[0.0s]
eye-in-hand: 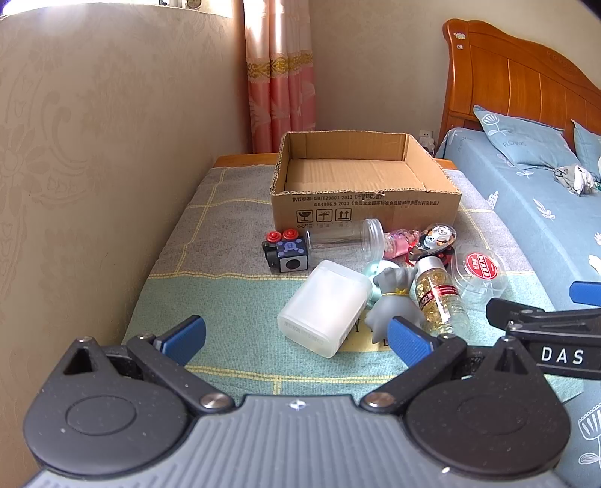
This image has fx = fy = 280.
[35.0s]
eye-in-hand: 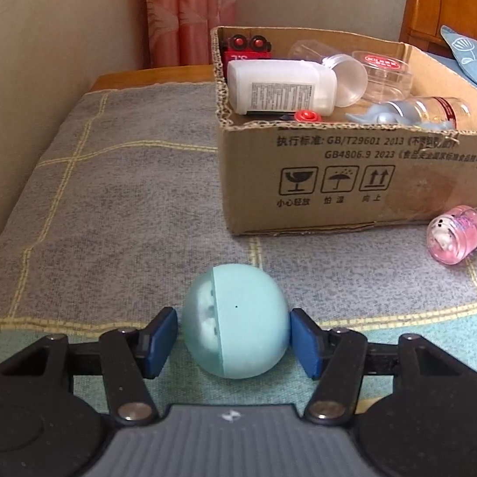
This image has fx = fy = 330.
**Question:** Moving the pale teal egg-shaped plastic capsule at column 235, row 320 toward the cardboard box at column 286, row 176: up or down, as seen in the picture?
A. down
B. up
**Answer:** B

